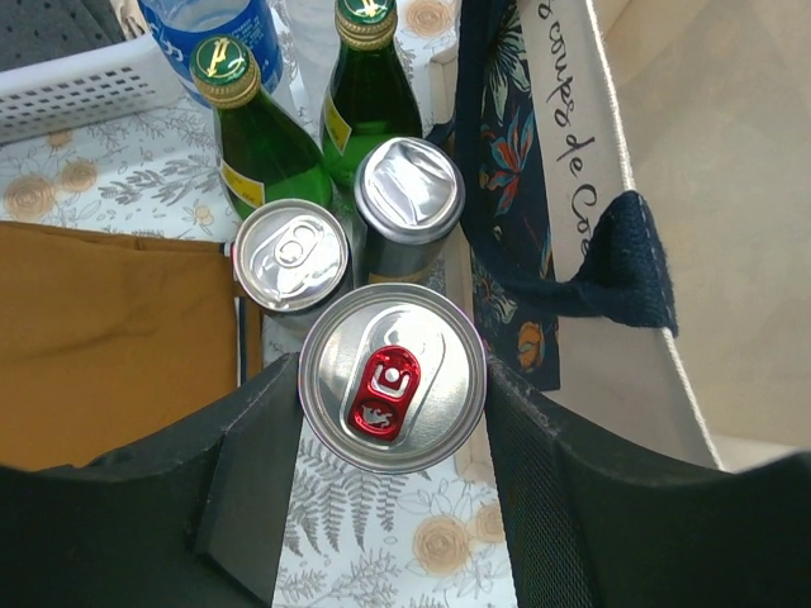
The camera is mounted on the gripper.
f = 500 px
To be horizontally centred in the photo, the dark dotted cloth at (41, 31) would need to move right.
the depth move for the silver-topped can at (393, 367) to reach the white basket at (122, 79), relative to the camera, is farther
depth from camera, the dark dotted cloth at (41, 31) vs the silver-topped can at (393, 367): farther
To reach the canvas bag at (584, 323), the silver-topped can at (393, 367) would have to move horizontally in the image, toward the right.
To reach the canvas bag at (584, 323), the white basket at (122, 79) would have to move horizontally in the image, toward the right.
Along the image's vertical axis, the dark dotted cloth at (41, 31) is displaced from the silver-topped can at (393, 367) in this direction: up.
